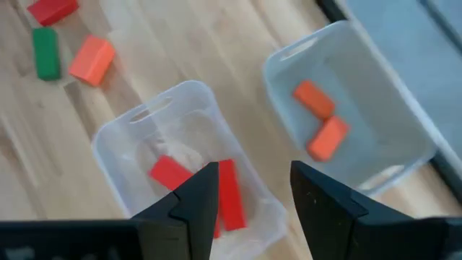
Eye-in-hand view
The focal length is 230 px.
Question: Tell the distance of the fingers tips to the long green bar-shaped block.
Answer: 36.1 cm

